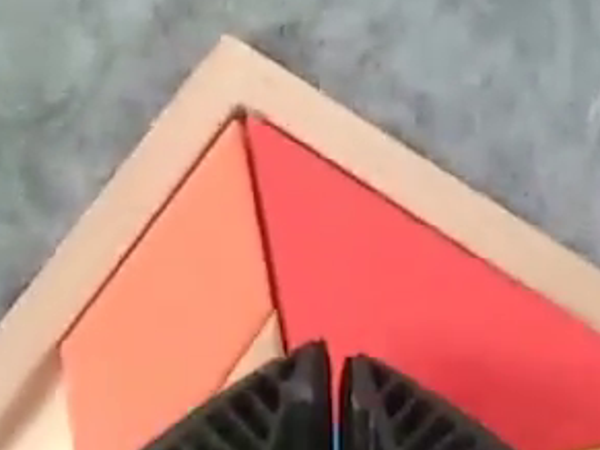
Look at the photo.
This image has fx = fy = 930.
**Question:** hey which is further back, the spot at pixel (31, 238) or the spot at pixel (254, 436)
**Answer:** spot at pixel (31, 238)

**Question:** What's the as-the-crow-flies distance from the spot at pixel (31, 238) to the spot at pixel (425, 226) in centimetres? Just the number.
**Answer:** 7.0

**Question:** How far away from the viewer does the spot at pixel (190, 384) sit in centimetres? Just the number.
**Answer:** 15.5

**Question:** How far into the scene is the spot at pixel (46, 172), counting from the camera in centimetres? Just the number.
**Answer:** 17.5

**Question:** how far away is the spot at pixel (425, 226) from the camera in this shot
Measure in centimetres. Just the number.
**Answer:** 16.0

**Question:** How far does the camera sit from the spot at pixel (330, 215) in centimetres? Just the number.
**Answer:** 16.1

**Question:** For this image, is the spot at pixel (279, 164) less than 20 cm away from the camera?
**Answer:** Yep.

